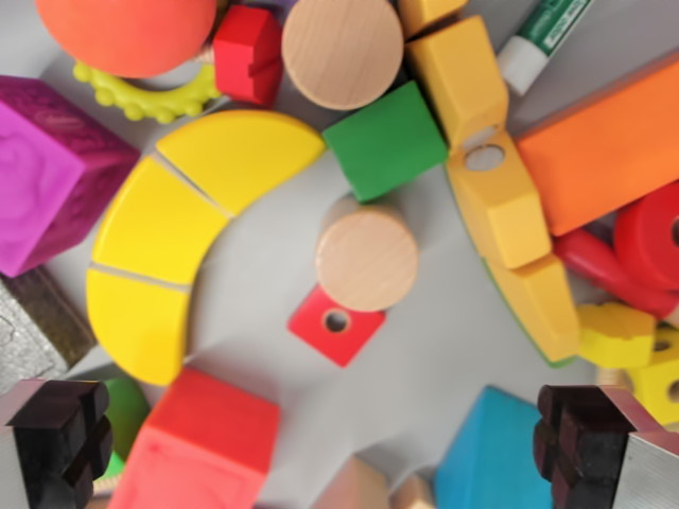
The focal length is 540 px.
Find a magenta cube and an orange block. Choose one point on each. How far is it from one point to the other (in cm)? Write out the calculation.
Magenta cube: at (65, 164), depth ≈ 19.6 cm
Orange block: at (609, 153), depth ≈ 22.1 cm
Difference in the image plane ≈ 20.9 cm
Depth difference = 22.1 − 19.6 = 2.5 cm
Straight-line distance = √(difference in the image plane² + depth difference²) = √(20.9² + 2.5²) = 21.0 cm
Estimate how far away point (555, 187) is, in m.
0.224
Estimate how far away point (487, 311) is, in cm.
26.2
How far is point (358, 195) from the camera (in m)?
0.218
